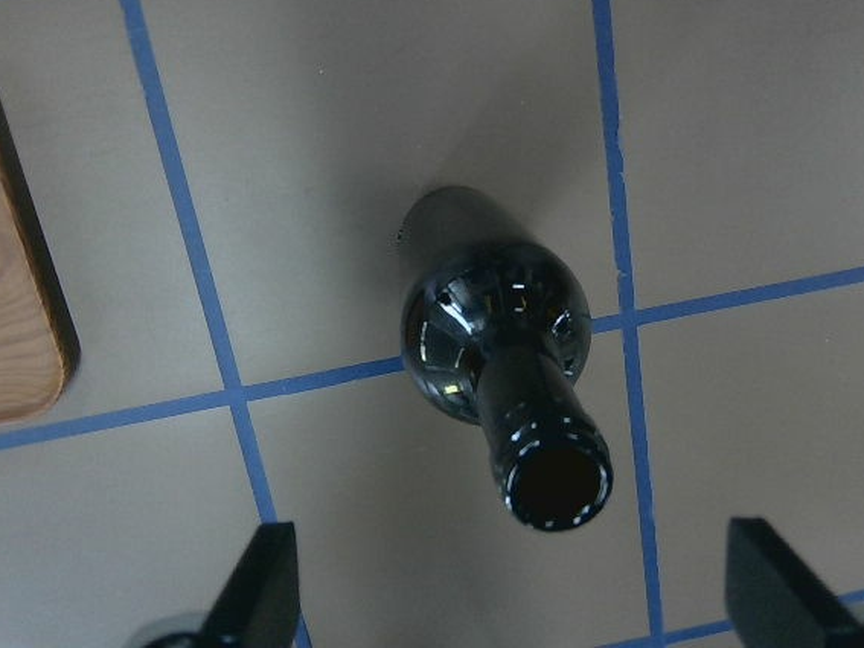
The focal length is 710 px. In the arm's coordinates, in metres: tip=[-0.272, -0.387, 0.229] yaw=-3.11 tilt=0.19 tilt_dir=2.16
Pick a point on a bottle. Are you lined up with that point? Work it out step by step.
Bottle: pixel (497, 316)
Going straight down, the gripper lands at: (490, 480)
Error right in the picture ≈ 0.013 m
Error up in the picture ≈ 0.022 m
Picture right, in the arm's axes = (cos(yaw), sin(yaw)) = (cos(-3.11), sin(-3.11)) = (-1.000, -0.032)
Picture up, in the arm's axes = (-sin(yaw), cos(yaw)) = (0.032, -1.000)
Move = error right × picture right + error up × picture up = 0.013 × (-1.000, -0.032) + 0.022 × (0.032, -1.000) = (-0.012, -0.022) m
Goal = tip + move = (-0.272, -0.387) + (-0.012, -0.022) = (-0.284, -0.409) m
Length of the move = √((-0.012)² + (-0.022)²) = 0.025 m
Lined up (within 0.02 m)? 0.025 ≥ 0.02, so no
